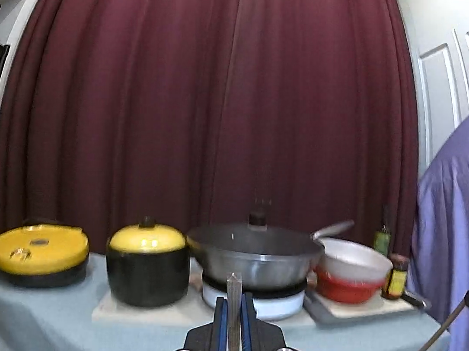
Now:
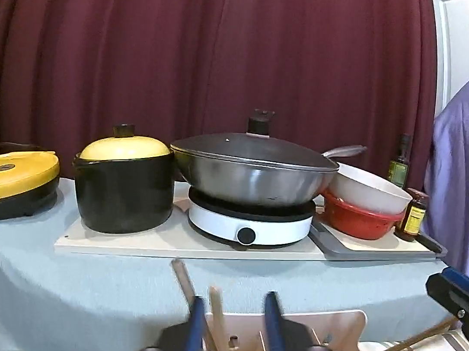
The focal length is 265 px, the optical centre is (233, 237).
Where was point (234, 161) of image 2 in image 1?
[239, 256]
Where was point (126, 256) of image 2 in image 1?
[153, 328]
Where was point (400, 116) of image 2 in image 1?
[386, 184]
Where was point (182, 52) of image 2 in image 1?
[190, 139]
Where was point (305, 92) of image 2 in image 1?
[299, 172]
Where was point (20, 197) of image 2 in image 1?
[59, 273]
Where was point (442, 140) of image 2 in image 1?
[426, 201]
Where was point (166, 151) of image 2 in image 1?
[183, 243]
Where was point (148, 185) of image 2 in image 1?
[168, 269]
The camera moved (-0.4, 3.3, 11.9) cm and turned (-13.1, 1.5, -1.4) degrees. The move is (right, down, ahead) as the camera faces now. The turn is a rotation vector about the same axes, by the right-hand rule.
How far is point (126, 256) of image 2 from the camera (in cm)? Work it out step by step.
Match in image 1: (153, 328)
Lens distortion: too large to triangulate
Depth ≈ 42.5 cm
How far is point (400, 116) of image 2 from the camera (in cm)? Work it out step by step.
Match in image 1: (386, 184)
Lens distortion: too large to triangulate
Depth ≈ 70.6 cm
